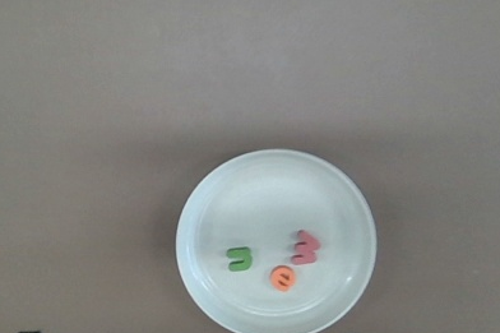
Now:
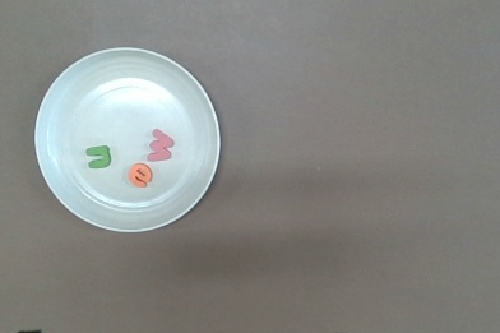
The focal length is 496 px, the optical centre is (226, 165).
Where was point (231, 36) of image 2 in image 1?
[387, 132]
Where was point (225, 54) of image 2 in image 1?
[379, 151]
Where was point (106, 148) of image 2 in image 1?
[247, 250]
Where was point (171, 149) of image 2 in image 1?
[317, 252]
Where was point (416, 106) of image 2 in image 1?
out of view
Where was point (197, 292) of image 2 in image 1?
out of view
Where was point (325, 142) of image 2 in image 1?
[487, 245]
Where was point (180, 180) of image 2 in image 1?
[327, 285]
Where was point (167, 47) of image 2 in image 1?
[316, 144]
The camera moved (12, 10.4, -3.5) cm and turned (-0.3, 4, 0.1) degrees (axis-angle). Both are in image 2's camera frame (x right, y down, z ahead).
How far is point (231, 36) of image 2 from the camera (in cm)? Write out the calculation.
Match in image 1: (387, 132)
Lens distortion: small
Without the rotation = (387, 132) rotated by (0.3, -4, -0.1) degrees = (350, 130)
Disparity in x = 350 − 231 = 119 px
Pixels from centre = 350 − 226 = 124 px
Depth = (focal length × move right − pixels from centre × move ahead) ÷ disparity = (496 × 12 − 124 × (-3.5)) ÷ 119 = (5952 − (-434)) ÷ 119 = 6386 ÷ 119 = 53.7 cm
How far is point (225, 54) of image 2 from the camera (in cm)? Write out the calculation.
Match in image 1: (379, 151)
Lens distortion: small
Without the rotation = (379, 151) rotated by (0.3, -4, -0.1) degrees = (342, 148)
Disparity in x = 342 − 225 = 117 px
Pixels from centre = 342 − 226 = 116 px
Depth = (focal length × move right − pixels from centre × move ahead) ÷ disparity = (496 × 12 − 116 × (-3.5)) ÷ 117 = (5952 − (-406)) ÷ 117 = 6358 ÷ 117 = 54.3 cm
